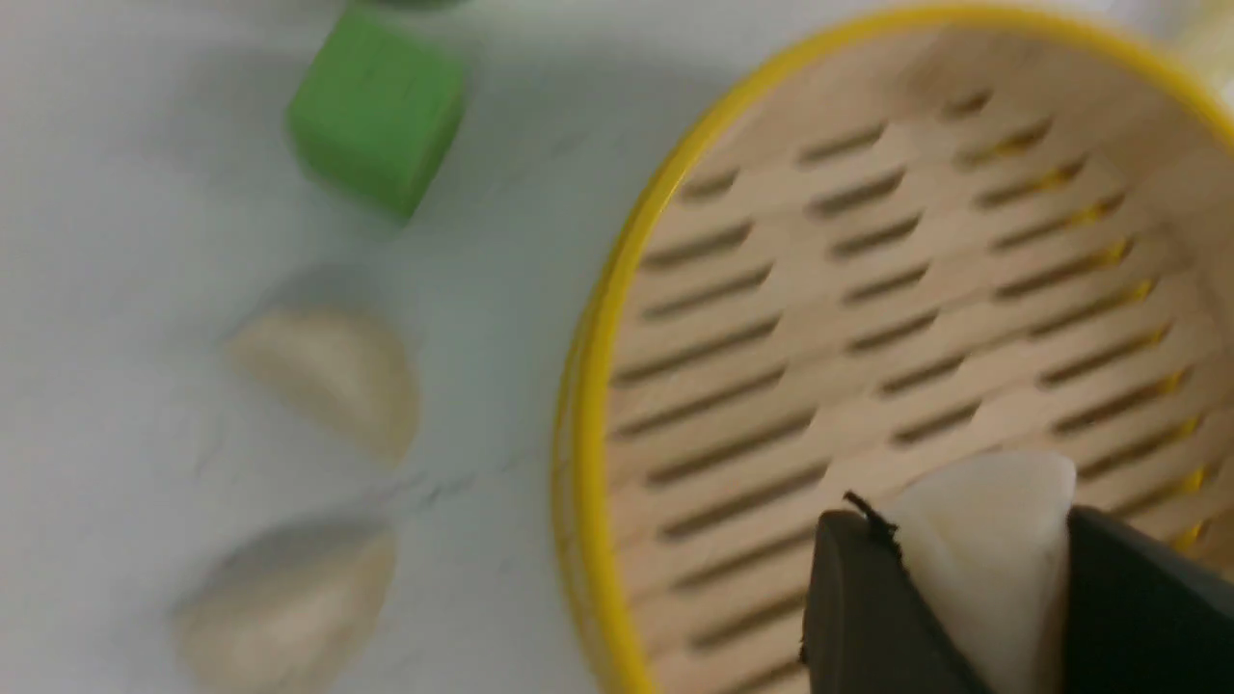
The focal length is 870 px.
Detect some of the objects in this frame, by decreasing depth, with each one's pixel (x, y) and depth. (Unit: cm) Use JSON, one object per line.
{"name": "round bamboo steamer", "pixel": [910, 244], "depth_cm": 26.9}
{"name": "green block", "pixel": [375, 115], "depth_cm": 24.2}

